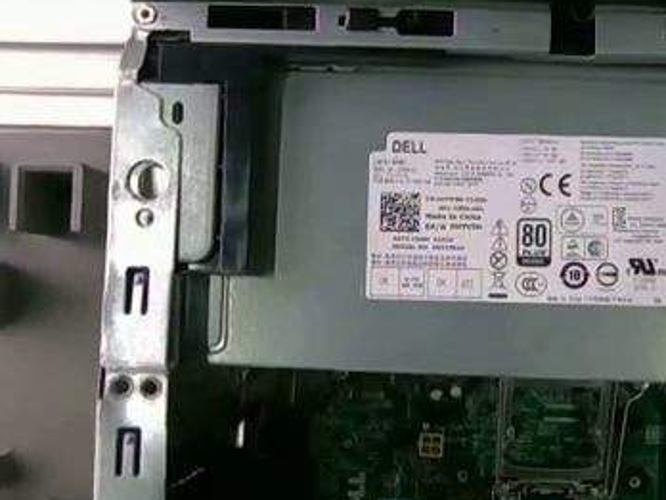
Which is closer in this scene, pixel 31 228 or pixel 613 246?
pixel 613 246

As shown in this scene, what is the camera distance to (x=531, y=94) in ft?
0.62

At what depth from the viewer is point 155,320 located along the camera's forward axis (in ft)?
0.61

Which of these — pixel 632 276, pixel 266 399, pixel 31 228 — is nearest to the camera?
pixel 632 276

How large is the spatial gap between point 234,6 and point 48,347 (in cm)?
22.9

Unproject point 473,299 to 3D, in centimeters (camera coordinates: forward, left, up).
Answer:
(18.8, -3.6, -1.3)

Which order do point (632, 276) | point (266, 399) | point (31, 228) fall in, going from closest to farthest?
1. point (632, 276)
2. point (266, 399)
3. point (31, 228)

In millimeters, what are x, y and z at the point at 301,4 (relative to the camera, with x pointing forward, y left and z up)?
(189, 7, 60)

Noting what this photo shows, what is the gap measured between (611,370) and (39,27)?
1.051 ft

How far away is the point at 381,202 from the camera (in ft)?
0.63

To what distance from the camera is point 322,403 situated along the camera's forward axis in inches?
13.14

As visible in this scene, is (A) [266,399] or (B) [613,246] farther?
(A) [266,399]

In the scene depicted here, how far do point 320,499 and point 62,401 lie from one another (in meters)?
0.13

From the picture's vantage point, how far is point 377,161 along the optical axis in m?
0.19

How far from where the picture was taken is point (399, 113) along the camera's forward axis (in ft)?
0.63

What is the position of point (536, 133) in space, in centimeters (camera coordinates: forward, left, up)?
(18.8, -5.2, 3.0)

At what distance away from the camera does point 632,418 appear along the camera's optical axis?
31.4cm

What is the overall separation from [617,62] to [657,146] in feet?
0.08

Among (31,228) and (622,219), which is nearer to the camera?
(622,219)

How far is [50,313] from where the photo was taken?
0.37m

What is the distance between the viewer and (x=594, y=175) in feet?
0.61

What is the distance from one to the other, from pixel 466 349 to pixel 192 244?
7.2 cm

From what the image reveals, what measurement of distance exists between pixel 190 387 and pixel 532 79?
0.386 ft
